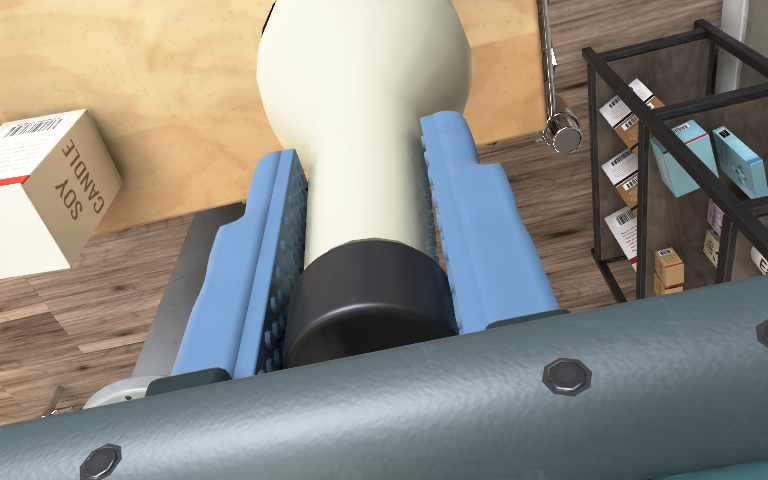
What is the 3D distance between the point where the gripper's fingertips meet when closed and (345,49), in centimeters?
3.6

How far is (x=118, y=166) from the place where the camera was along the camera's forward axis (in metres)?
0.43

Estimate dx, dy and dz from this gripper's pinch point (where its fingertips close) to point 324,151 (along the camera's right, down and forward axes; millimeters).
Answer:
(-10, -2, -12)

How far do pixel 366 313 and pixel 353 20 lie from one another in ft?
0.35

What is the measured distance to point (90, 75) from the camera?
0.39 meters

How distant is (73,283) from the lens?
1.64 m

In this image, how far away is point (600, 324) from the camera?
6.3 centimetres

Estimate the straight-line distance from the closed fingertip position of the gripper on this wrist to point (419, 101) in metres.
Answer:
0.03

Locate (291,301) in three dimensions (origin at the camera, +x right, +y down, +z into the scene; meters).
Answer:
(-0.016, 0.011, 0.106)

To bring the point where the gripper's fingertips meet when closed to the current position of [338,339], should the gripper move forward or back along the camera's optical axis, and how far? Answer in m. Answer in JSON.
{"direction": "back", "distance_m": 0.058}

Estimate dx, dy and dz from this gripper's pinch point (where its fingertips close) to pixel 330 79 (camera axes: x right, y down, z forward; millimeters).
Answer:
(-10, -25, 10)

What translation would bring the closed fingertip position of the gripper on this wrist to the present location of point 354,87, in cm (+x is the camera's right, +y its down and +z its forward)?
(-0.3, -2.2, 0.7)

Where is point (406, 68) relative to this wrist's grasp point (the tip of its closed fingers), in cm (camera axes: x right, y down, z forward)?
(1.1, -2.8, 1.3)

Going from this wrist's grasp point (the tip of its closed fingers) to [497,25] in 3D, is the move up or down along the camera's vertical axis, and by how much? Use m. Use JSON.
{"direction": "up", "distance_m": 0.118}

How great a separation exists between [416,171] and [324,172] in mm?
21

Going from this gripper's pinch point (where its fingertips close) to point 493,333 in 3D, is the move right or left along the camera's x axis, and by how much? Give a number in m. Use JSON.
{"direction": "right", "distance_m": 0.017}

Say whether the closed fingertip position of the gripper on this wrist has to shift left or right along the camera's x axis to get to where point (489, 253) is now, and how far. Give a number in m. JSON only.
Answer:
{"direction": "right", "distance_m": 0.021}

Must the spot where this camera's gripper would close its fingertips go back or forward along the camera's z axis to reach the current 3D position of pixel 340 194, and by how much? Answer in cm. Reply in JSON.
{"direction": "back", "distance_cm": 3.1}

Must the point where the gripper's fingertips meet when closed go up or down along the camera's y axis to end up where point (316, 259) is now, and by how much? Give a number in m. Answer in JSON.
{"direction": "down", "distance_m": 0.022}
